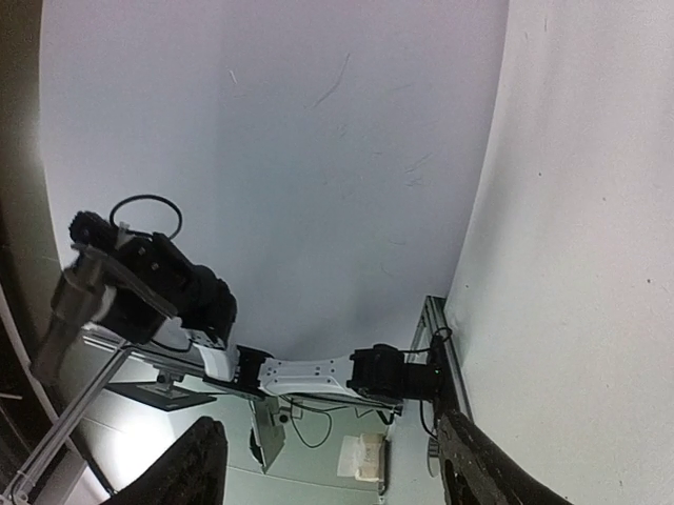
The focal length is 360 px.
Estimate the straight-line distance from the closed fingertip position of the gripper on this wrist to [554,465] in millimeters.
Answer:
275

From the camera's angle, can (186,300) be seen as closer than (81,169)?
Yes

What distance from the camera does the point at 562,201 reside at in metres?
0.314

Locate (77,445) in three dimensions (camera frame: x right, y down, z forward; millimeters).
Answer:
(-1933, 1479, 2044)

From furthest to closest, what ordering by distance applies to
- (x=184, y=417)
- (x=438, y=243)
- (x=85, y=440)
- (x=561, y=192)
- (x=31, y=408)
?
(x=85, y=440), (x=31, y=408), (x=184, y=417), (x=438, y=243), (x=561, y=192)

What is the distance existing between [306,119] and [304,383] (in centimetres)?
45.4

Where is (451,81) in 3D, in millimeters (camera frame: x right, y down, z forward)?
(203, -286, 537)

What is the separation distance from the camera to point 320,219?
677 millimetres

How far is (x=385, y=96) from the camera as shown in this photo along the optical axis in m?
0.565

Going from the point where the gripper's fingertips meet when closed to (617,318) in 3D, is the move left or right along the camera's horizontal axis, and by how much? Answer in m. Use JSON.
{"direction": "right", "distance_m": 0.213}

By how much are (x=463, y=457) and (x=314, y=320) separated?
0.716 metres

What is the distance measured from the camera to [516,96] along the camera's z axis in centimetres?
44.3

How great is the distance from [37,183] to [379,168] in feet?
4.443

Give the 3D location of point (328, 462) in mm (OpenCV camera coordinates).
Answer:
(-7, 1042, 1602)

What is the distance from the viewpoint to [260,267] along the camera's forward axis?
29.03 inches

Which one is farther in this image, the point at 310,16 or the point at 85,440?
the point at 85,440

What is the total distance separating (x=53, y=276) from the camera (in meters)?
1.300

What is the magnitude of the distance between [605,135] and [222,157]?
60.3 centimetres

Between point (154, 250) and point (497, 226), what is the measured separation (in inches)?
17.54

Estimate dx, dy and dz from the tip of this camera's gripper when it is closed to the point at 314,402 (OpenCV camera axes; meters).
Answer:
(-0.042, 0.345, 0.811)

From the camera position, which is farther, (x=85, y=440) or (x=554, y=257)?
(x=85, y=440)

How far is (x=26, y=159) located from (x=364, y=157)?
1.375 meters

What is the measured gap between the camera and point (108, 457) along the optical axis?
2.024m

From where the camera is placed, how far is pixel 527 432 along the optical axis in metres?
0.298

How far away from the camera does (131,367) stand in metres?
0.886

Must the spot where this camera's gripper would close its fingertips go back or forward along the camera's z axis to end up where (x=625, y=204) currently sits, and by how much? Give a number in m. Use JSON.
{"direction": "forward", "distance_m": 0.121}

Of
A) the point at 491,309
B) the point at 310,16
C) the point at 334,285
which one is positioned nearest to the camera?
the point at 491,309
